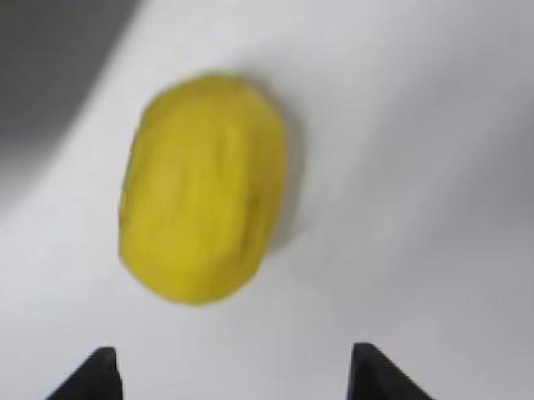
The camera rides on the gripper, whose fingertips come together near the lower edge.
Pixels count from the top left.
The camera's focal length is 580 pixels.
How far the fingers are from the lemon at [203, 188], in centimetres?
6.5 cm away.
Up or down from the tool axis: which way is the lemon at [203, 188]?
It's up.
